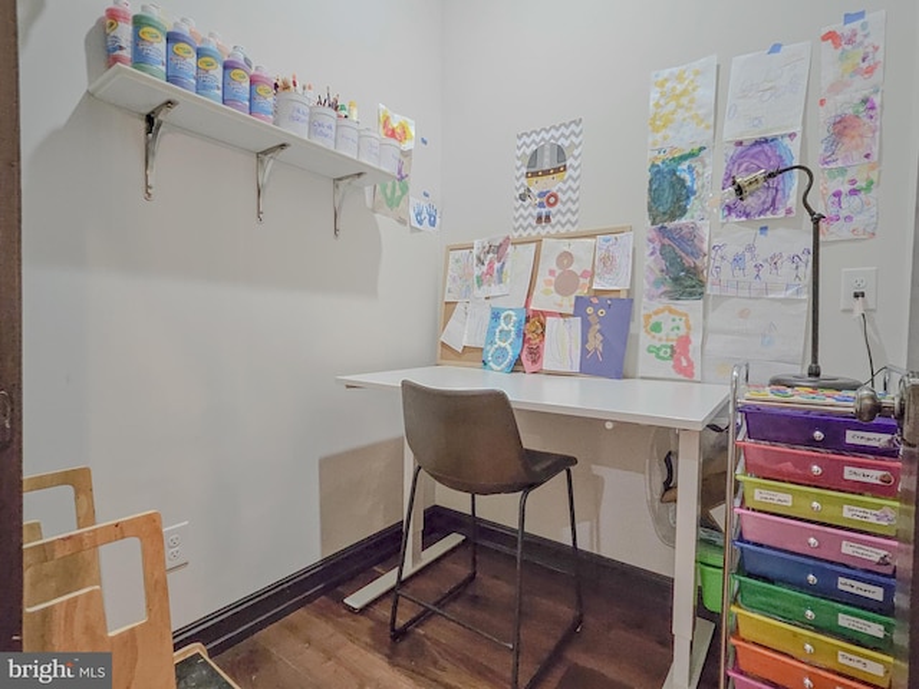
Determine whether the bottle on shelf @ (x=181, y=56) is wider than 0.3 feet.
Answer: no
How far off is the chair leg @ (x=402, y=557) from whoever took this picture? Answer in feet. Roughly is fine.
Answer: 5 feet or so.
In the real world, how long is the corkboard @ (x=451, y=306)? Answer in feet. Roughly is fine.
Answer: 3 feet.
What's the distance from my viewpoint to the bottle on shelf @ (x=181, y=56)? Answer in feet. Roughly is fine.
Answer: That's 4 feet.
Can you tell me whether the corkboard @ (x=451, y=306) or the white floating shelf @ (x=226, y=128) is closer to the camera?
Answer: It's the white floating shelf.
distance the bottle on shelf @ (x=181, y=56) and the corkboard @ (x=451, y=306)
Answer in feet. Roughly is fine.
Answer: Around 4 feet, point to point.
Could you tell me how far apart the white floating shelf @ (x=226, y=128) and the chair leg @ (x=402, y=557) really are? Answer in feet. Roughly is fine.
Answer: approx 4 feet
